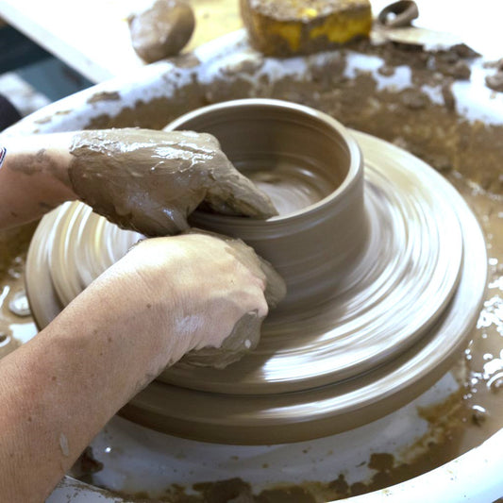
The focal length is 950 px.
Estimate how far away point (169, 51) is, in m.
0.92
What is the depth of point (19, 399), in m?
0.50
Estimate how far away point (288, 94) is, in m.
0.92
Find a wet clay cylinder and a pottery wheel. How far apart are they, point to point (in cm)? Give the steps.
Wet clay cylinder: at (294, 190), depth ≈ 74.5 cm
Pottery wheel: at (317, 340), depth ≈ 62.6 cm
Gap across the image ≈ 10.7 cm
Depth gap = 74.5 - 62.6 = 11.9 cm
Straight-line distance = sqrt(gap across the image^2 + depth gap^2) = sqrt(10.7^2 + 11.9^2) = 16.0 cm
